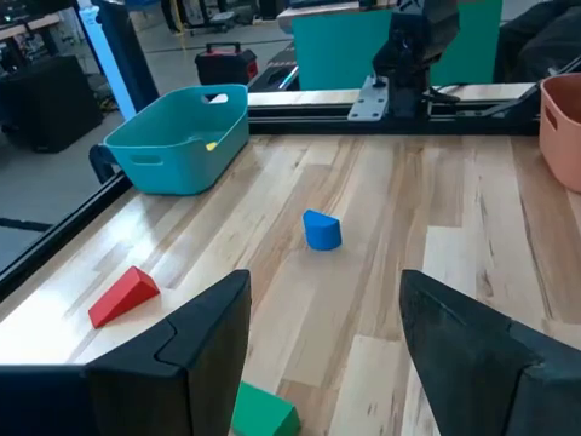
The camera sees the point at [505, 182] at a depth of 16.9 in.
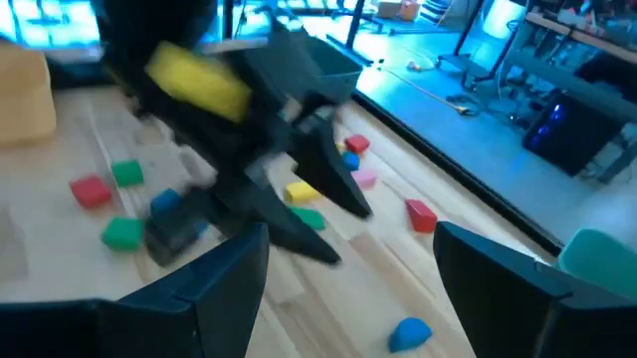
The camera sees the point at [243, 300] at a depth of 3.3 in.
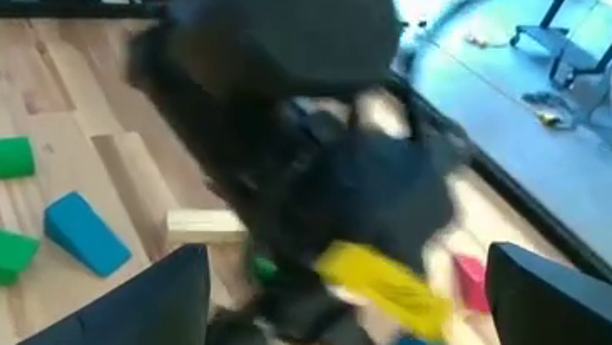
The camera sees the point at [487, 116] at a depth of 109.9 in.
